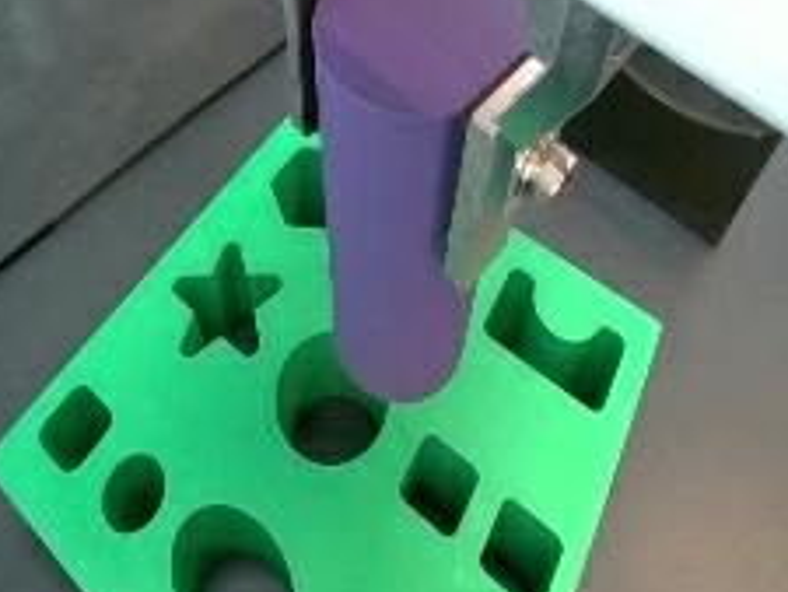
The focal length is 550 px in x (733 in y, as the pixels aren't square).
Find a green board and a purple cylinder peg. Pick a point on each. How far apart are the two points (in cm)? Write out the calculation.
Green board: at (443, 562), depth ≈ 22.0 cm
Purple cylinder peg: at (408, 40), depth ≈ 13.1 cm
Difference in the image plane ≈ 13.0 cm
Depth difference = 22.0 - 13.1 = 8.9 cm
Distance = √(difference in the image plane² + depth difference²) = √(13.0² + 8.9²) = 15.8 cm
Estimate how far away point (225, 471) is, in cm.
23.8
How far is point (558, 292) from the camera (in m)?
0.28
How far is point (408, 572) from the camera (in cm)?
21.8
